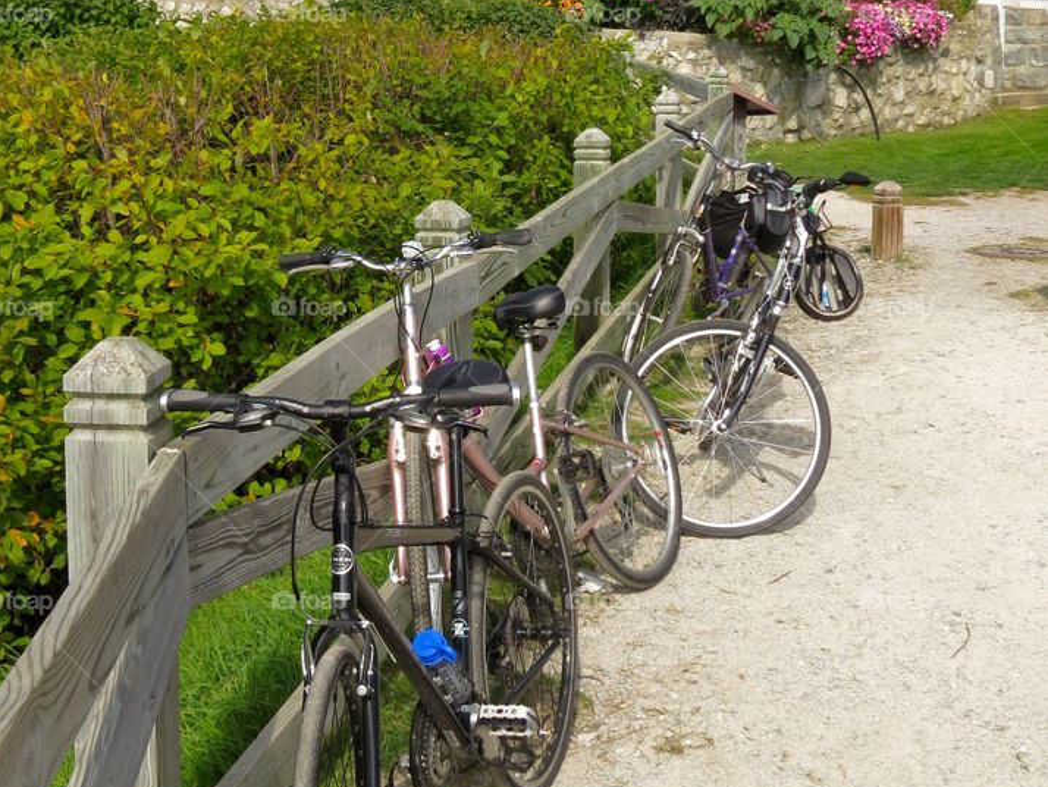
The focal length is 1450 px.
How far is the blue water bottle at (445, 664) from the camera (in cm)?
325.6
